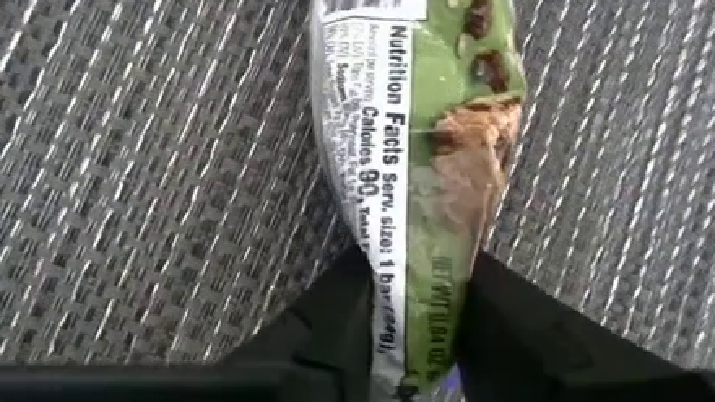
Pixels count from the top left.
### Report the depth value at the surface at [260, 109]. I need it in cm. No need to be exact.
12 cm

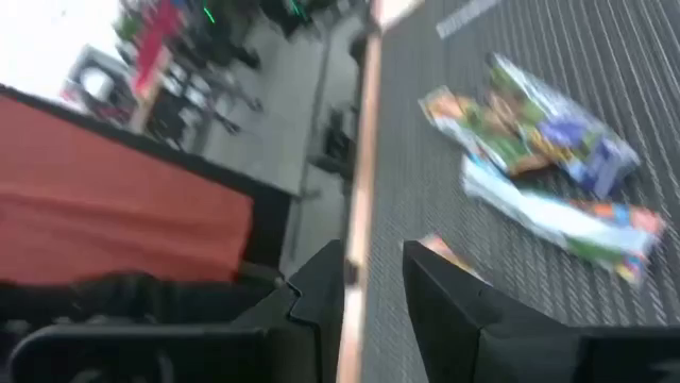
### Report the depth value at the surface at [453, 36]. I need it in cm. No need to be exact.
37 cm

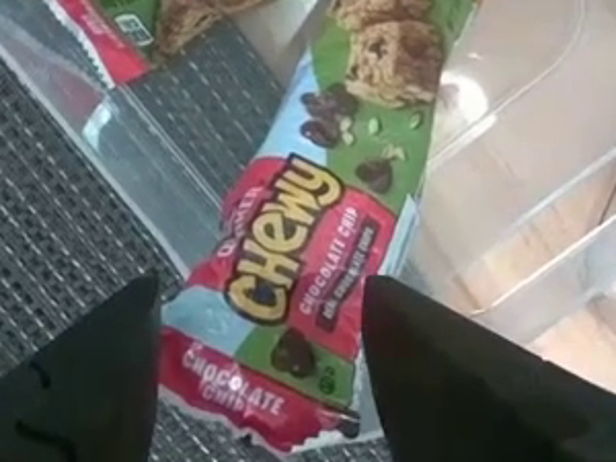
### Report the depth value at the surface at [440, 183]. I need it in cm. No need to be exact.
21 cm

